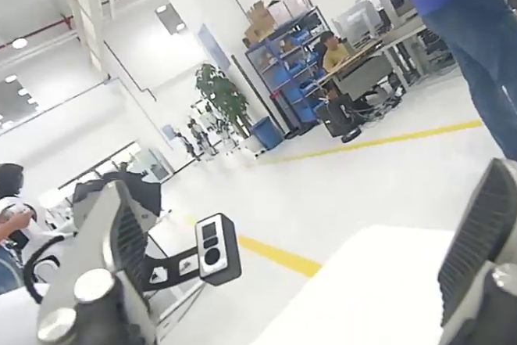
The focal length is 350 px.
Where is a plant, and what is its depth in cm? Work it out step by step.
Position in the image: (215, 86)
Edge pixels: (198, 70), (249, 121)
Span in the image = √((249 - 198)² + (121 - 70)²) = 72 px
True span ≈ 124.4 cm
Distance = focal length · true span / span in the image = 350 · 124.4 / 72 = 604.7 cm
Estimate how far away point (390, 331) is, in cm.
42.9
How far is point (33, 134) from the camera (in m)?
6.049
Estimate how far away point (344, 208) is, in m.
2.497
